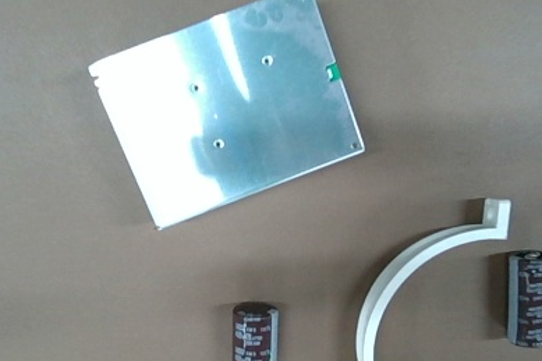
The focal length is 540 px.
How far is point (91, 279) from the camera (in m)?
0.36
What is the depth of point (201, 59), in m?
0.30
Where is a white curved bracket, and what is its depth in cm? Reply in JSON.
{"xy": [413, 257], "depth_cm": 35.0}
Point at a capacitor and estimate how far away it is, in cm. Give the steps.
Position in the image: (531, 268)
Edges: (532, 250), (532, 347)
Apparent size = 347 - 250 = 97 px
Actual size ≈ 6.6 cm
Depth = focal length * actual size / apparent size = 540 * 6.6 / 97 = 36.7 cm
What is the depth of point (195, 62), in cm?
29.7
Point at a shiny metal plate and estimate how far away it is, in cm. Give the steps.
Position in the image: (227, 108)
Edges: (123, 147), (336, 66)
Apparent size = sqrt((336 - 123)^2 + (147 - 66)^2) = 228 px
Actual size ≈ 12.9 cm
Depth = focal length * actual size / apparent size = 540 * 12.9 / 228 = 30.6 cm
